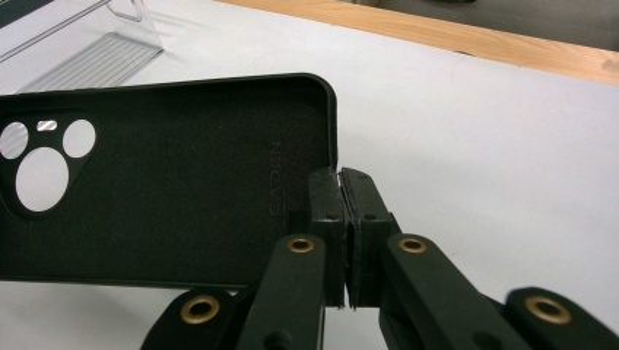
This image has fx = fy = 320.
Question: Camera distance of the surface at (34, 169)? Tell me briefly.
Answer: Around 266 mm.

Question: Estimate the depth separation of the surface at (51, 59) relative to the surface at (270, 82). Tell me briefly.
Answer: 192 mm more distance.

Question: What's the camera's distance to the surface at (62, 323)? Tell me briefly.
Answer: 192 mm from the camera.

Question: please estimate depth for the surface at (456, 199)
Tell me briefly.
Answer: 227 mm from the camera.

Question: Which object, the surface at (618, 219) or the surface at (551, 110), has more distance to the camera? Tell me briefly.
Answer: It would be the surface at (551, 110).

